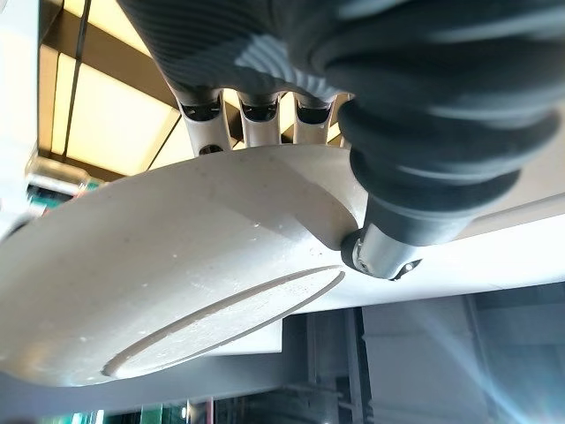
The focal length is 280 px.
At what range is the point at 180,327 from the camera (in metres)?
0.106

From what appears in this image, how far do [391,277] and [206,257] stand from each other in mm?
71

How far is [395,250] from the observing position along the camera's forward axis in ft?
0.292

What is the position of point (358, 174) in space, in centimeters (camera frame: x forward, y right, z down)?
(7.4, 1.9, -1.4)

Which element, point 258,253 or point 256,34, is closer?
point 256,34

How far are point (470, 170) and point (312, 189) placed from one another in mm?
58

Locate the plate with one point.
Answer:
(158, 274)

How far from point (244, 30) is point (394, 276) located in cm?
9.5

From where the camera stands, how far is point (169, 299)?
94 mm

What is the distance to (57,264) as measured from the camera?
0.084 m

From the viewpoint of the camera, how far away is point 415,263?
0.347 feet

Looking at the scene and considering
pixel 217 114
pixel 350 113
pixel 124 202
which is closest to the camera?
pixel 350 113

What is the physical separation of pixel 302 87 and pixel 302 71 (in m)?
0.028

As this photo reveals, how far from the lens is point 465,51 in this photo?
43 mm

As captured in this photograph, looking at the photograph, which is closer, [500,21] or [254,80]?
[500,21]

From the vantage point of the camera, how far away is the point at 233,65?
0.257ft

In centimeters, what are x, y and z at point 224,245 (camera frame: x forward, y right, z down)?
(9.3, -2.2, 0.6)

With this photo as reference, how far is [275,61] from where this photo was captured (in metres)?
0.076
